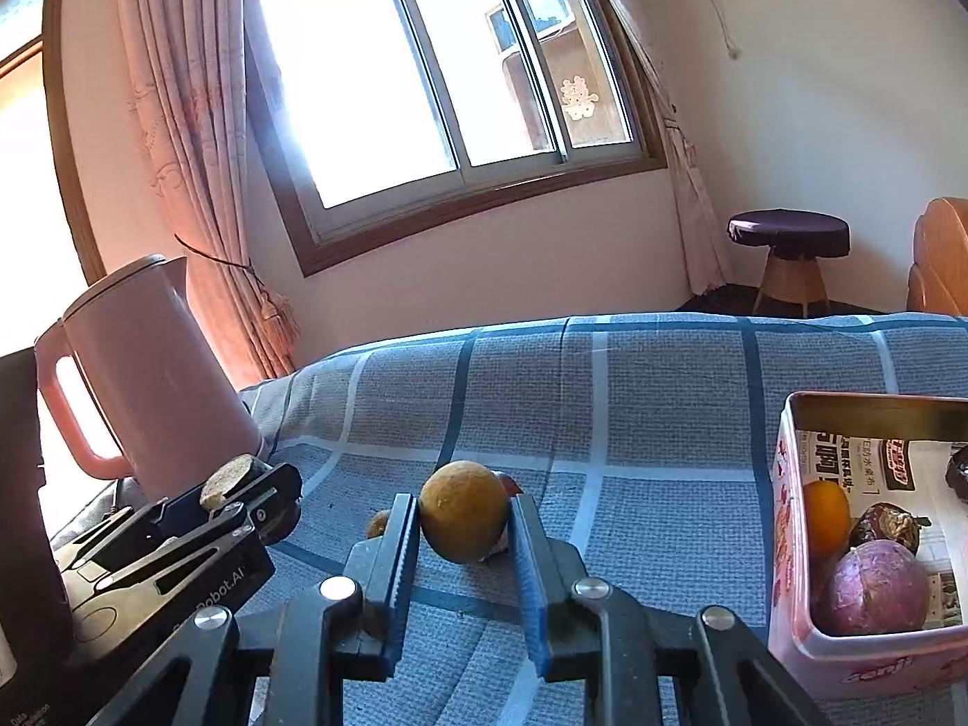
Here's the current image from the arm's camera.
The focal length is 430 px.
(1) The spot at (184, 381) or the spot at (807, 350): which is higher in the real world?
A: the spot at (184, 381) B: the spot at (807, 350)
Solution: A
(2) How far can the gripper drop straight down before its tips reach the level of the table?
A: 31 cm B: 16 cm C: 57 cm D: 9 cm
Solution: D
